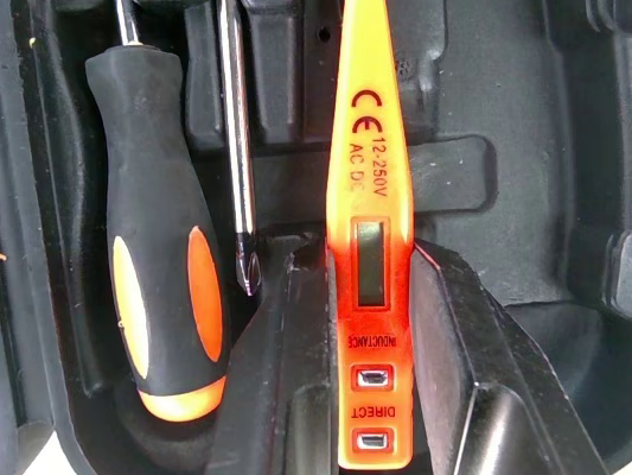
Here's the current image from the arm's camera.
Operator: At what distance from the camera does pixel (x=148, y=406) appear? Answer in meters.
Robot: Pixel (x=148, y=406) sits about 0.100 m away.
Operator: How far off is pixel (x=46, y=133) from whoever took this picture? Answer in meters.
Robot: Somewhere near 0.093 m.
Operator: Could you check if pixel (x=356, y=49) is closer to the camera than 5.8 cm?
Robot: no
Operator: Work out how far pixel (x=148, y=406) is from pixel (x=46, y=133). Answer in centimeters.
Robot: They're about 5.9 cm apart.
